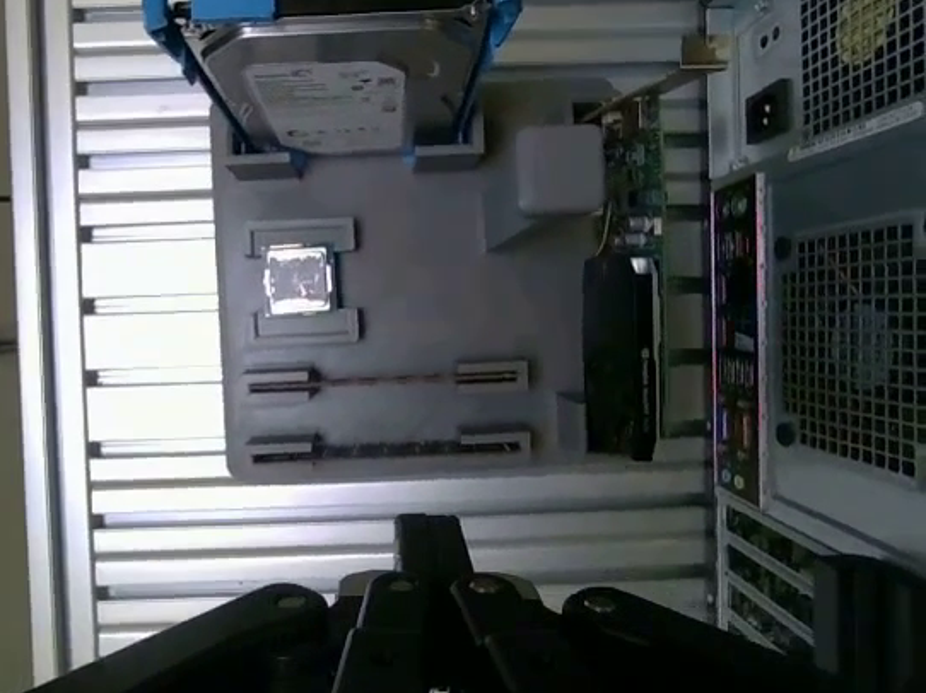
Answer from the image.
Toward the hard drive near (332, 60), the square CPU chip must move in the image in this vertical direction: up.
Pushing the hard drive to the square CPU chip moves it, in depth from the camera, farther
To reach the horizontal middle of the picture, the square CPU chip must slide right.
